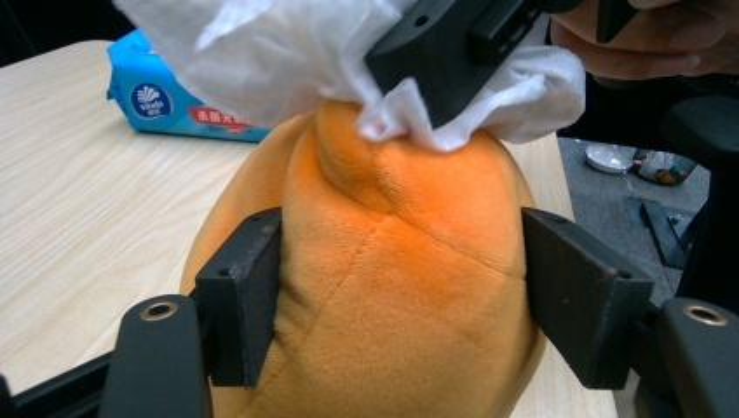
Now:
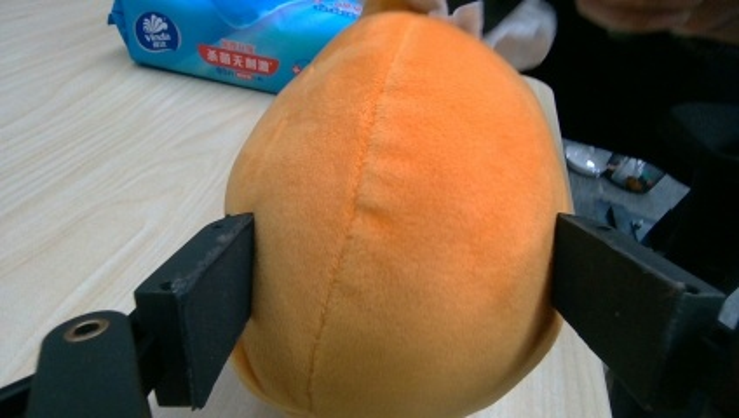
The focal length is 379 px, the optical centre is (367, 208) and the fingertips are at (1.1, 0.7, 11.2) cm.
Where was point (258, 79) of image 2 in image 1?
[248, 131]
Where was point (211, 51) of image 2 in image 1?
[202, 112]
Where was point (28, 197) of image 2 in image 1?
[33, 276]
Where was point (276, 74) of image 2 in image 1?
[264, 125]
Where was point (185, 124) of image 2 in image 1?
[181, 185]
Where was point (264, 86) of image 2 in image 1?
[253, 137]
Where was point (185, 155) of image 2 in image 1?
[180, 217]
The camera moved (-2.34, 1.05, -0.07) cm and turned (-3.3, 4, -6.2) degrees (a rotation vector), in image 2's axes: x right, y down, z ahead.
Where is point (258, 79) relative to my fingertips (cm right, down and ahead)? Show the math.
Same point in image 1: (248, 131)
Lens distortion: small
With the camera's turn undone = (248, 131) rotated by (3.3, -4, 6.2) degrees = (227, 91)
Shift in x = 227 − 258 = -31 px
Pixels from centre = 227 − 367 = -140 px
Depth = (focal length × move right − pixels from centre × move ahead) ÷ shift = (379 × (-2.34) − (-140) × (-0.07)) ÷ (-31) = (-886.86 − 9.8) ÷ (-31) = -896.66 ÷ (-31) = 28.9 cm
Right of the camera = (x − centre x) × depth ÷ focal length = (258 − 367) × 28.9 ÷ 379 = -8.3 cm
Down from the camera = (y − centre y) × depth ÷ focal length = (79 − 208) × 28.9 ÷ 379 = -9.8 cm
Offset = (right, down, depth) − fingertips = (-8.3, -9.8, 28.9) − (1.1, 0.7, 11.2) = (-9.4, -10.5, 17.7) cm
Between the fingers? no
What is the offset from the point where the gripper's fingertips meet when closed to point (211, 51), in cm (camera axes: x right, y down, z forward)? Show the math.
Same point in image 1: (202, 112)
Lens distortion: small
With the camera's turn undone = (202, 112) rotated by (3.3, -4, 6.2) degrees = (179, 65)
Shift in x = 179 − 211 = -32 px
Pixels from centre = 179 − 367 = -188 px
Depth = (focal length × move right − pixels from centre × move ahead) ÷ shift = (379 × (-2.34) − (-188) × (-0.07)) ÷ (-32) = (-886.86 − 13.16) ÷ (-32) = -900.02 ÷ (-32) = 28.1 cm
Right of the camera ≈ -11.7 cm
Down from the camera ≈ -11.8 cm
Offset = (right, down, depth) − fingertips = (-11.7, -11.8, 28.1) − (1.1, 0.7, 11.2) = (-12.8, -12.5, 16.9) cm
Between the fingers? no
